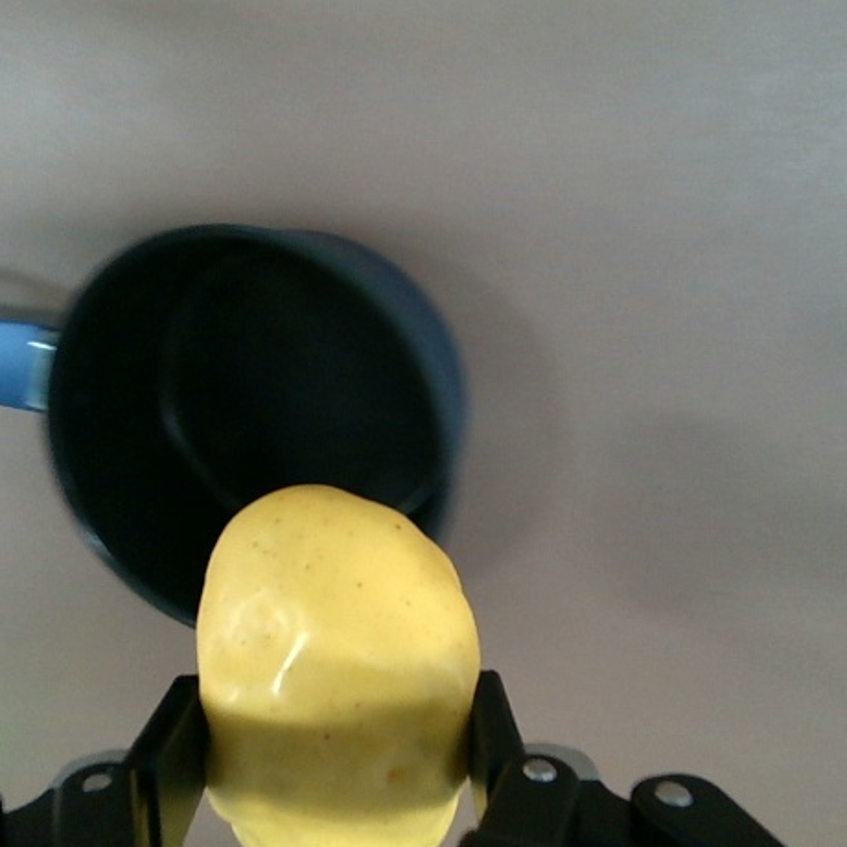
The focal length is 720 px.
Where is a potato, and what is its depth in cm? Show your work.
Location: (336, 634)
Edges: (201, 684), (474, 684)
Apparent size = 474 − 201 = 273 px
Real size ≈ 5.2 cm
Distance from the camera = focal length × real size ÷ apparent size = 720 × 5.2 ÷ 273 = 13.7 cm
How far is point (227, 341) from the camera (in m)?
0.342
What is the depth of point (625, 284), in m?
0.298
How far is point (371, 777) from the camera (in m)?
0.130
